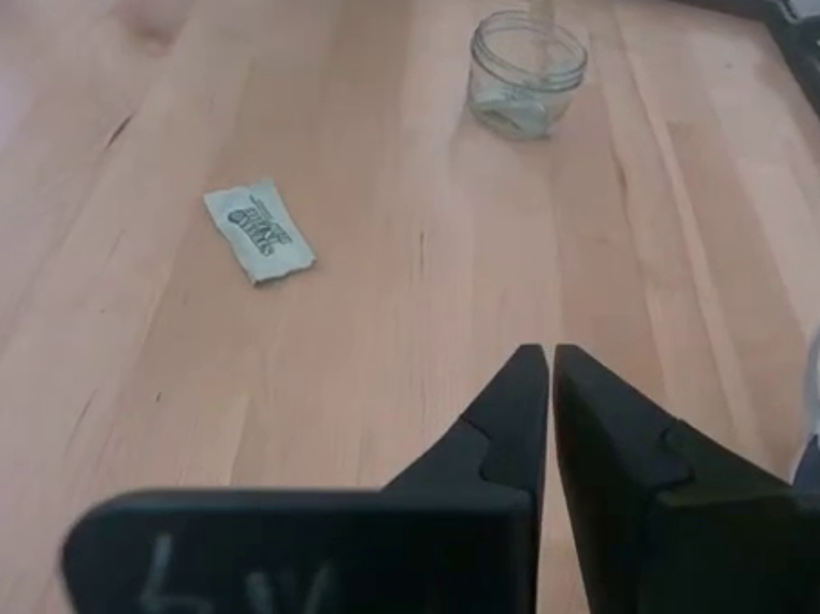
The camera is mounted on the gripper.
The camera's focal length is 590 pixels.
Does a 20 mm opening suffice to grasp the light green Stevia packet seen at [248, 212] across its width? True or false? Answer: False.
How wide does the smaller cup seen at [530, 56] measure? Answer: Looks like 67 mm.
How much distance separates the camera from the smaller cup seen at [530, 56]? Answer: It's 357 mm away.
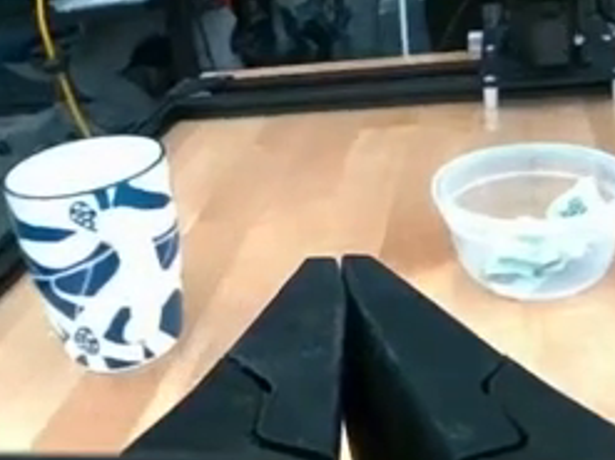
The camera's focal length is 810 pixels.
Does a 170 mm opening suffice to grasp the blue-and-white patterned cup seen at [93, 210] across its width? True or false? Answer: True.
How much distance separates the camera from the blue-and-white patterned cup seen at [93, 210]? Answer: It's 384 mm away.
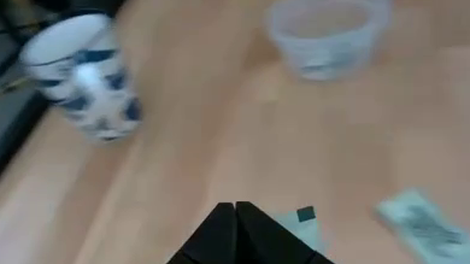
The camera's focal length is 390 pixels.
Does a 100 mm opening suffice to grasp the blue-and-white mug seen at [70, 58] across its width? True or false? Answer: True.
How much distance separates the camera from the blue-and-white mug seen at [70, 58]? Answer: It's 328 mm away.
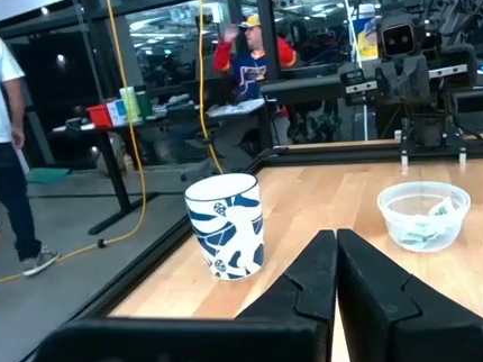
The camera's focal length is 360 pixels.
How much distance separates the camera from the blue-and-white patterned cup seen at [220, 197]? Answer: It's 382 mm away.
